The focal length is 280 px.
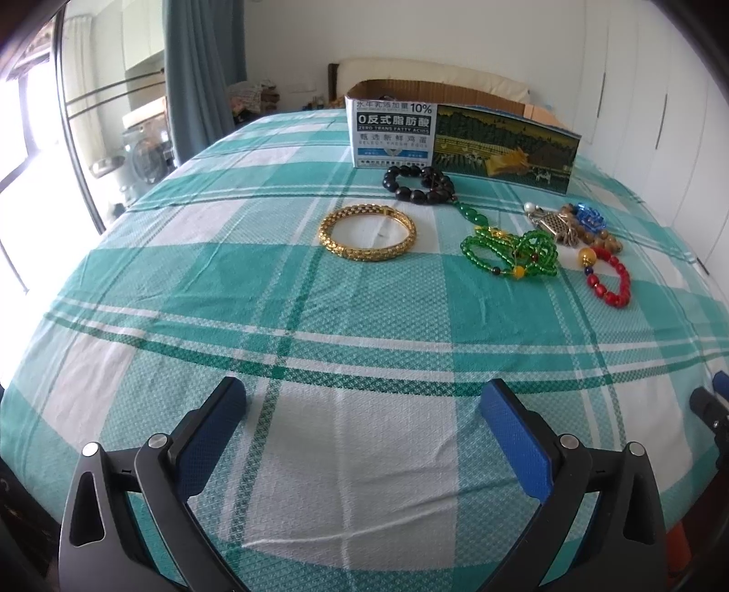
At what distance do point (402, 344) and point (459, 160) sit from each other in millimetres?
238

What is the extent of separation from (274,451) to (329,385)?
0.120ft

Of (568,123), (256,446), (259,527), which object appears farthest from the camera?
(568,123)

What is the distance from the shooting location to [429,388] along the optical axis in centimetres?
11.4

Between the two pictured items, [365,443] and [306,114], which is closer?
[365,443]

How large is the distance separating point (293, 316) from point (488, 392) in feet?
0.326

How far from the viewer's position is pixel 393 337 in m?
0.133

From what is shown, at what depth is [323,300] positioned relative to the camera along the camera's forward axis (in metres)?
0.149

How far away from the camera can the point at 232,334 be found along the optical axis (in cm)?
13.2

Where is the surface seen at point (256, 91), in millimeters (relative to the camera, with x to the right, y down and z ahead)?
(-844, -1683, 1669)

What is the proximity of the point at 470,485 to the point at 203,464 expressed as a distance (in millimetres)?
93

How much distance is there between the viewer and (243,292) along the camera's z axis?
0.506 ft

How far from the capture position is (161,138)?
4.879ft

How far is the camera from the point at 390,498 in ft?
0.270

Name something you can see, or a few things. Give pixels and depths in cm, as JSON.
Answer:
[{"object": "cardboard box", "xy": [460, 137], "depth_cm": 24.6}]

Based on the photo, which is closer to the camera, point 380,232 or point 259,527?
point 259,527

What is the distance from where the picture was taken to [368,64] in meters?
1.662

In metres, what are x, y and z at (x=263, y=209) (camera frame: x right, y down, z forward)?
(-0.085, -0.080, 0.223)
